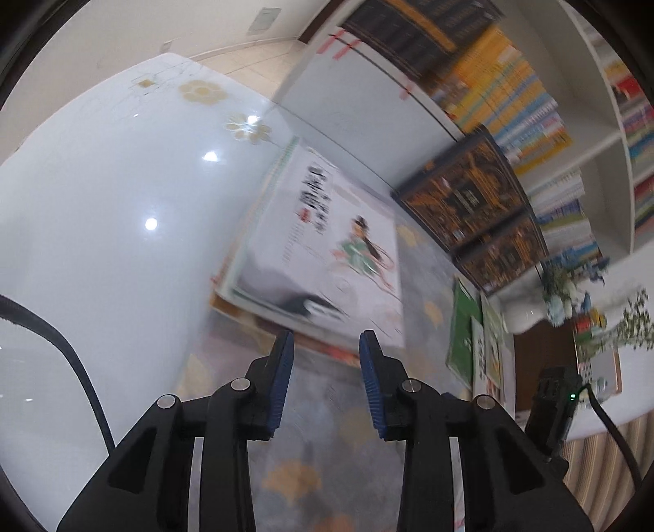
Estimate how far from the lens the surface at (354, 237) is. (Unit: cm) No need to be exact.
About 26 cm.
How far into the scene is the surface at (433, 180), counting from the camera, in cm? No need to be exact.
About 41 cm.
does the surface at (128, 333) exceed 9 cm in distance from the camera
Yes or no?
Yes.
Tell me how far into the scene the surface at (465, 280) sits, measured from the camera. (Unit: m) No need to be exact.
About 0.54 m.
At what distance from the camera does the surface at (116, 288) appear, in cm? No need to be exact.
About 16 cm.
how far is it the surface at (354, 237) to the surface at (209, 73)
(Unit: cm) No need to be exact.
About 42 cm.
